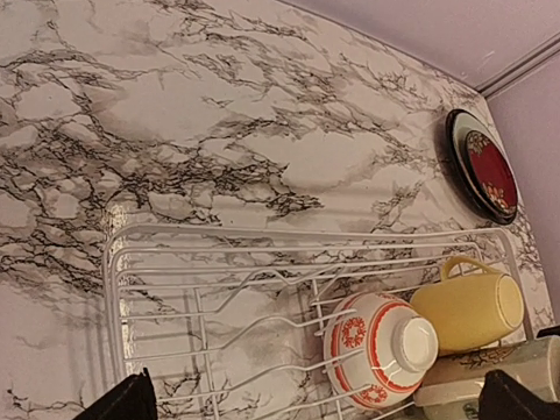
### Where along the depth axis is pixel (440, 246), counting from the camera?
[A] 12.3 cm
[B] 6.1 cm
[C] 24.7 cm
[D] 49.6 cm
D

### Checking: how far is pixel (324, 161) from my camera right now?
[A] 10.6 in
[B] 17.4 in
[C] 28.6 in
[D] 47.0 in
B

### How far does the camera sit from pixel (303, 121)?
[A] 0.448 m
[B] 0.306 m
A

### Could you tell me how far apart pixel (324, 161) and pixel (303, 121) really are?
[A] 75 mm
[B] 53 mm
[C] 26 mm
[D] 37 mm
B

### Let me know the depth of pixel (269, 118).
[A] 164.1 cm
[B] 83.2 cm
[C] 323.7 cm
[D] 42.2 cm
D

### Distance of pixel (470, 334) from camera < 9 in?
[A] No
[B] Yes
A

